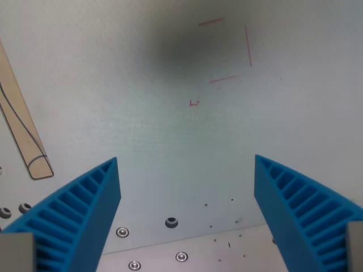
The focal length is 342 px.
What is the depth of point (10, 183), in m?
0.509
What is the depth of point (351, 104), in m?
0.462
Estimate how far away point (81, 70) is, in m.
0.433
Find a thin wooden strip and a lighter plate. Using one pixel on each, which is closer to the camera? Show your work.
Thin wooden strip: pixel (19, 122), depth ≈ 46.4 cm
Lighter plate: pixel (187, 252), depth ≈ 58.0 cm
Comparison: 46.4 < 58.0
Closer: thin wooden strip
